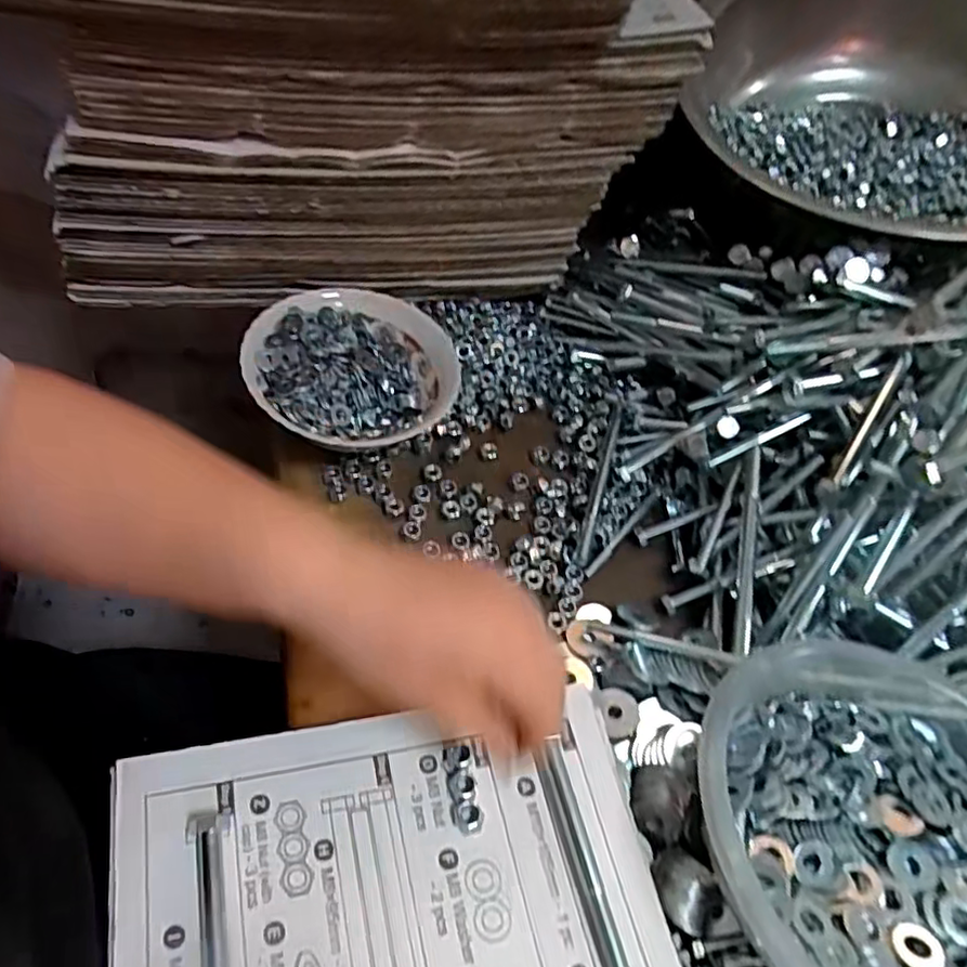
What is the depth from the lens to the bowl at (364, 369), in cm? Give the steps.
Edges: (239, 366), (460, 366)
Real size across the view ≈ 15.8 cm
Apparent size = 460 - 239 = 221 px
Focal length ≈ 670 px
Depth = focal length * real size / apparent size = 670 * 15.8 / 221 = 47.9 cm
